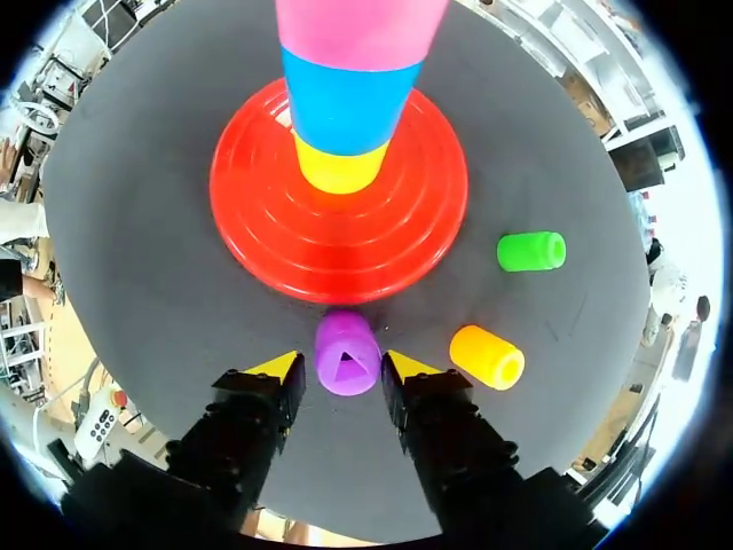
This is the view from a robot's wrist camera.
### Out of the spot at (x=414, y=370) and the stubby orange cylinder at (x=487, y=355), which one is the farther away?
stubby orange cylinder at (x=487, y=355)

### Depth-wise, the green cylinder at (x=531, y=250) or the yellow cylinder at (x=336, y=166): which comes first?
yellow cylinder

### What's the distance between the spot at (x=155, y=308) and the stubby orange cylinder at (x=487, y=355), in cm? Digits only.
23.8

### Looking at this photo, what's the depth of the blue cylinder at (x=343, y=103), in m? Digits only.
0.055

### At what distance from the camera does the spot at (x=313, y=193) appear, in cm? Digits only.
12.9

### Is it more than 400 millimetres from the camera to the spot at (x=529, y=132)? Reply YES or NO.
NO.

